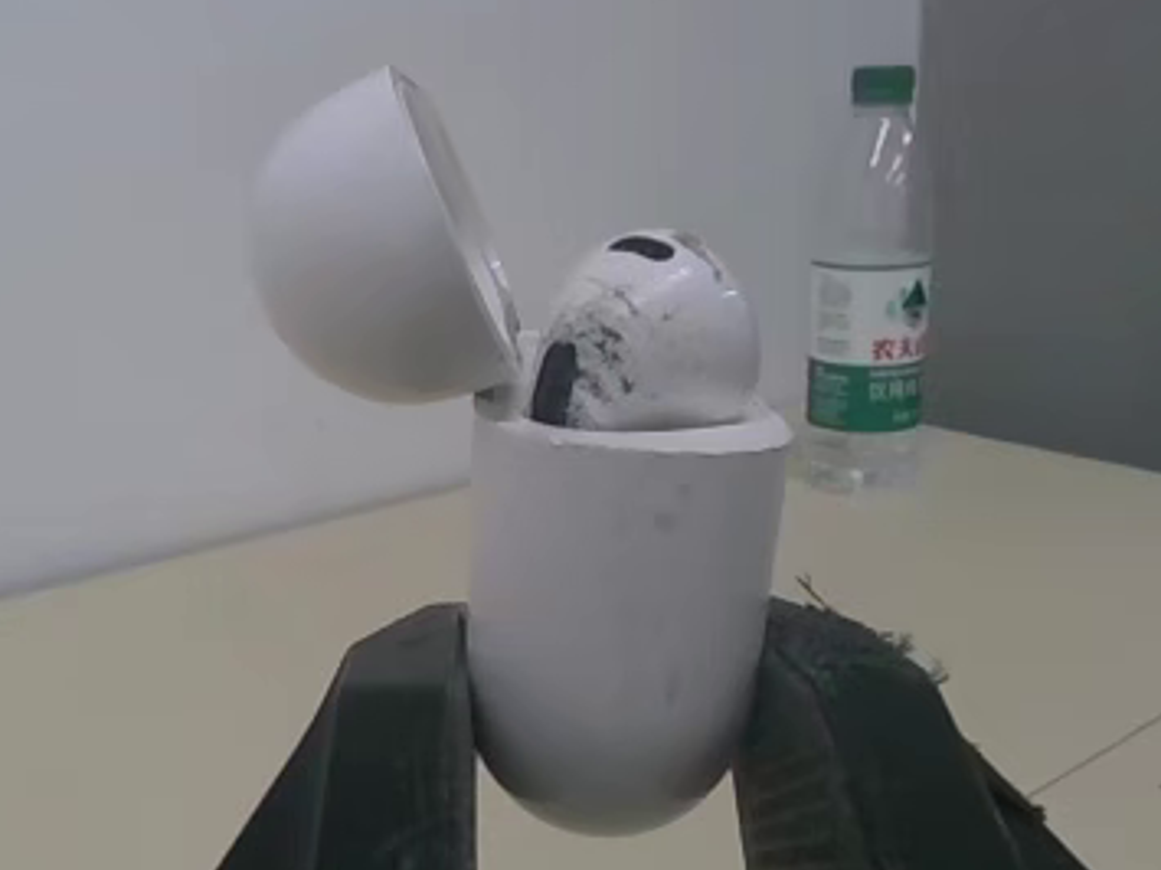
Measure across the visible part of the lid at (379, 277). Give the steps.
Actual size ≈ 2.0 cm
Edges: (313, 105), (427, 401)
Size in pixels = √((427 − 313)² + (401 − 105)²) = 317 px
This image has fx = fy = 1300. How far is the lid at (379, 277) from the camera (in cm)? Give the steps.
Distance = focal length × actual size ÷ size in pixels = 1300 × 2.0 ÷ 317 = 8.2 cm
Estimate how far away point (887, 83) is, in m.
0.69
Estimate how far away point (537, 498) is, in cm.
8.1
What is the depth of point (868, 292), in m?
0.71
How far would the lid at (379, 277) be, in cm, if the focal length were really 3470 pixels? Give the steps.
Distance = focal length × actual size ÷ size in pixels = 3470 × 2.0 ÷ 317 = 21.9 cm
